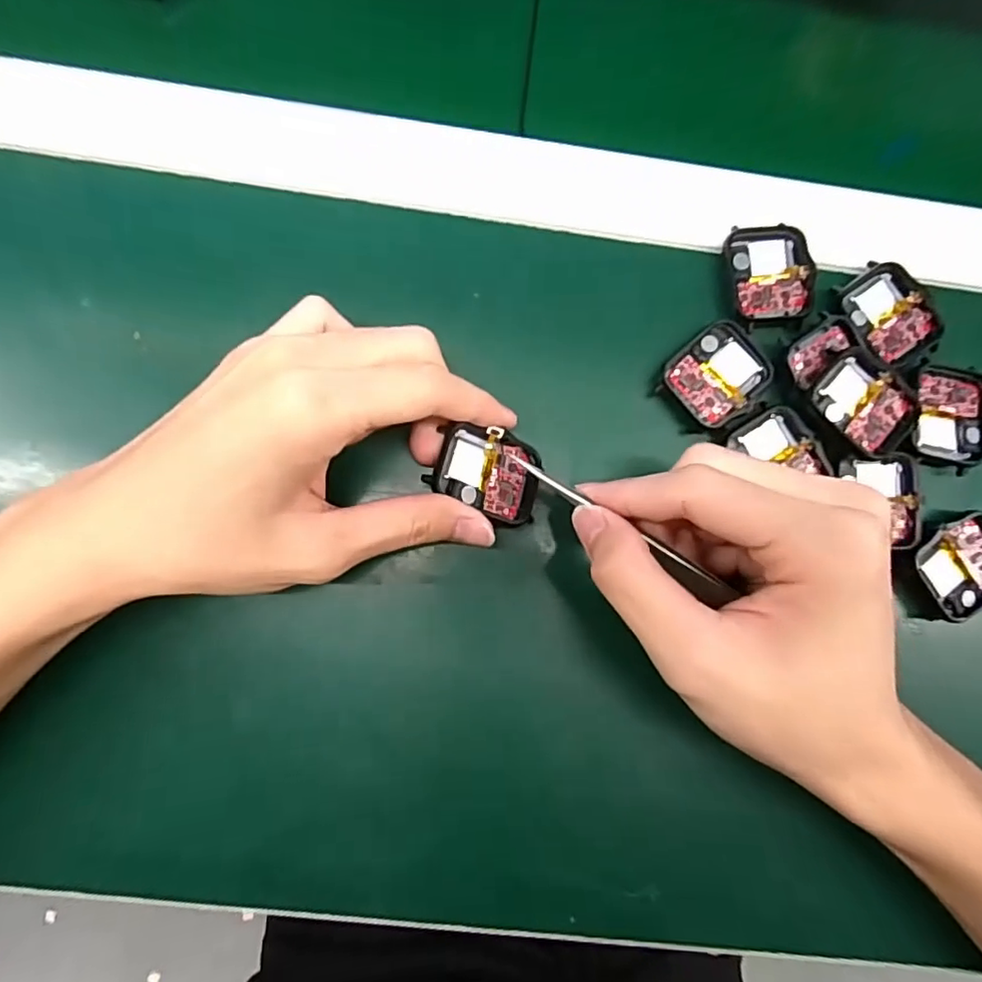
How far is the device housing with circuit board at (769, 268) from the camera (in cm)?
25.9
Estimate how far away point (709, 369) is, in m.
0.25
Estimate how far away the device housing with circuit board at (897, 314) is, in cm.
25.9
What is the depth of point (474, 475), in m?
0.23
